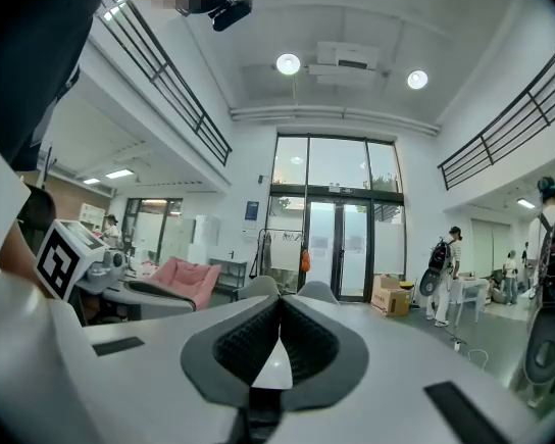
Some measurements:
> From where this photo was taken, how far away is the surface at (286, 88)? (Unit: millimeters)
3384 mm
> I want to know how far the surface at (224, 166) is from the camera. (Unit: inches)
146.6 in
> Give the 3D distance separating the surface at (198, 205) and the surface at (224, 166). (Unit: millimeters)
1212 mm
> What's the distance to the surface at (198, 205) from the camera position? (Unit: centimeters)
374.8 cm
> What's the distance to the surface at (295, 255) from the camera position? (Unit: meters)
3.400 m
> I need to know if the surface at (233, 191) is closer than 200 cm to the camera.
no
